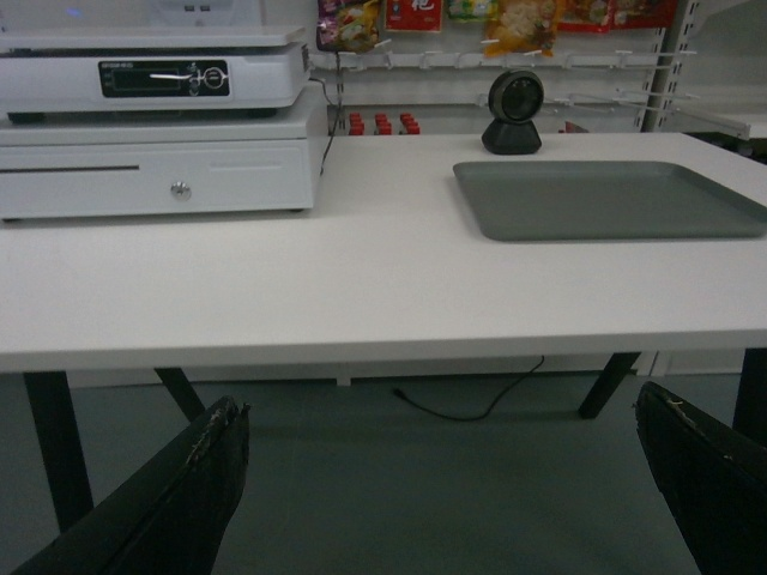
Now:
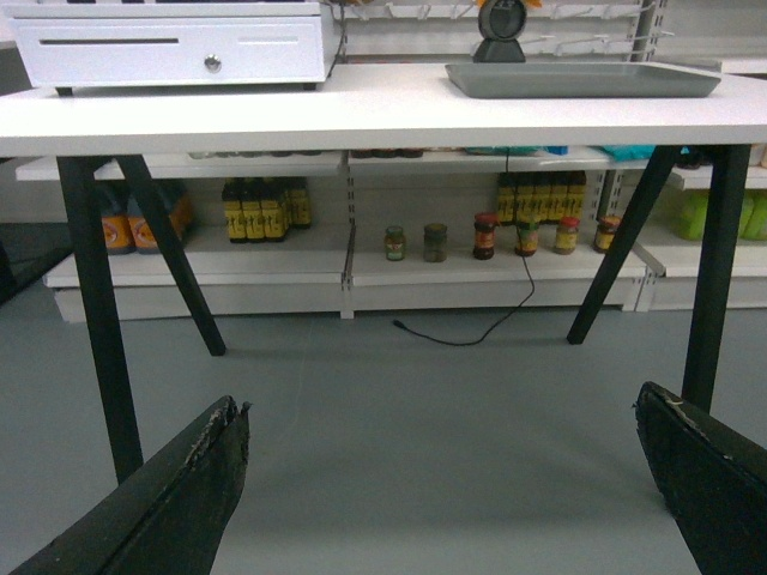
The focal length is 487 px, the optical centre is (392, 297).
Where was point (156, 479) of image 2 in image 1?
on the gripper
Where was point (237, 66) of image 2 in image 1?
[210, 193]
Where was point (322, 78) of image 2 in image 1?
[311, 204]
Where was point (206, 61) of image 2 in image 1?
[173, 189]
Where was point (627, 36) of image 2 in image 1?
[643, 84]
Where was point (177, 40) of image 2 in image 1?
[139, 167]
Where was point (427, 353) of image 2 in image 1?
[429, 431]
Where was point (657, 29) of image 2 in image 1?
[675, 77]
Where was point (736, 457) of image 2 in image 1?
on the gripper
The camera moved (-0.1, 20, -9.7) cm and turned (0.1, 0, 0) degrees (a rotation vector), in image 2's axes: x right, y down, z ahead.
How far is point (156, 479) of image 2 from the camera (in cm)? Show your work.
In image 1: it moves with the camera, so can't triangulate
Estimated depth ≈ 7.5 cm
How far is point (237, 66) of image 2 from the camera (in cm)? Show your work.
In image 1: (210, 193)
Lens distortion: small
Corrected for the turn = (210, 193) rotated by (-0.1, 0, 0) degrees = (210, 194)
Parallax in y = 194 − 66 = 128 px
Pixels from centre = 194 − 297 = -103 px
Depth = (focal length × move down − pixels from centre × move ahead) / parallax = (487 × 20 − (-103) × (-9.7)) / 128 = (9740 − 999.1) / 128 = 8740.9 / 128 = 68.3 cm
